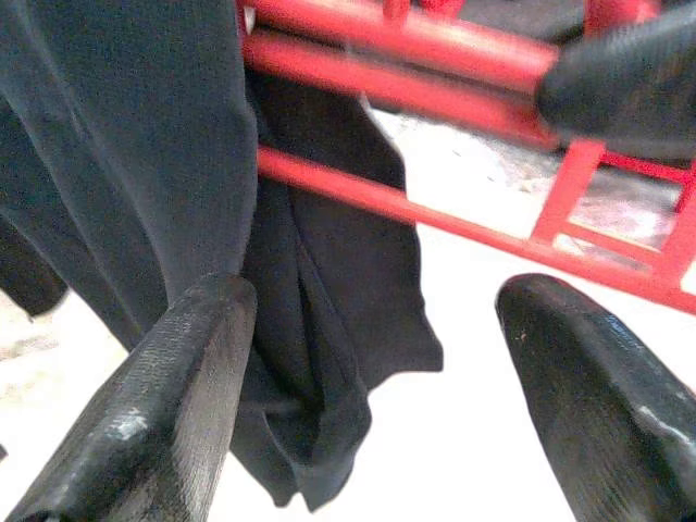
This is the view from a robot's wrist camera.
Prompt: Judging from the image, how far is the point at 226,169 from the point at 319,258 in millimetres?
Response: 68

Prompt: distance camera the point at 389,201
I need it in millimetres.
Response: 149

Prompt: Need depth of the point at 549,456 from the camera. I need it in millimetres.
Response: 78

